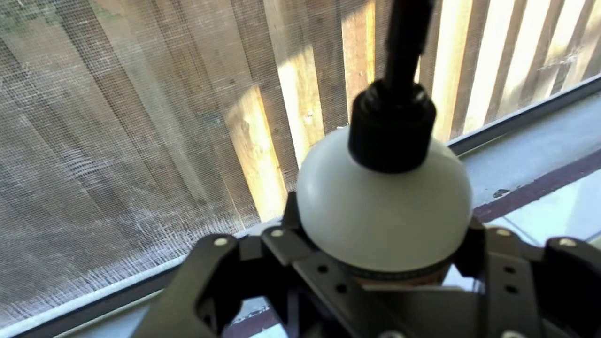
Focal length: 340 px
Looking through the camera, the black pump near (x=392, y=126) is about 10 centimetres away.
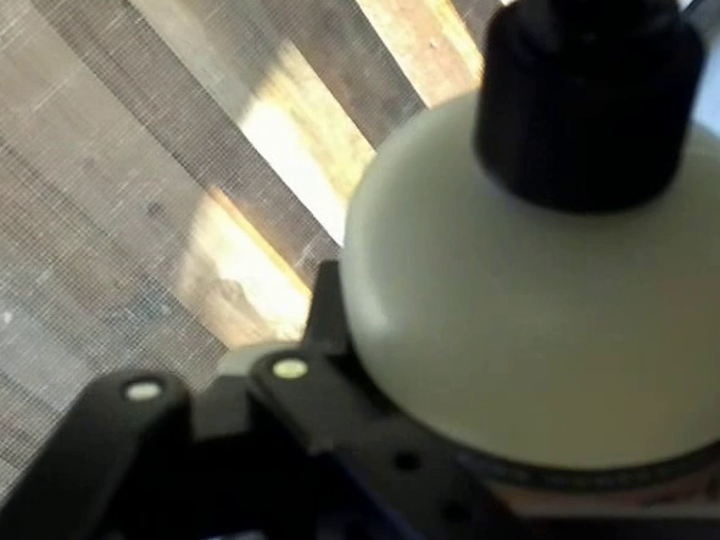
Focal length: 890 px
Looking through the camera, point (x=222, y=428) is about 12 centimetres away.
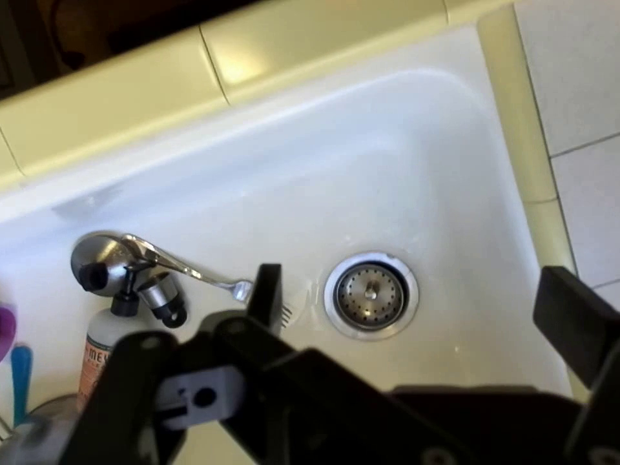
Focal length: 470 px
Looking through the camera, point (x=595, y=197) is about 33 centimetres away.
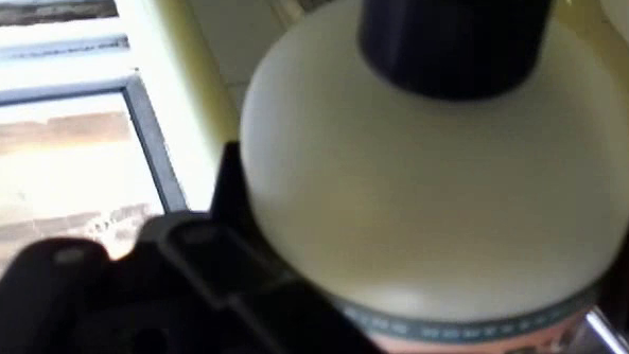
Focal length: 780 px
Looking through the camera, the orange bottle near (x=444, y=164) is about 12 centimetres away.
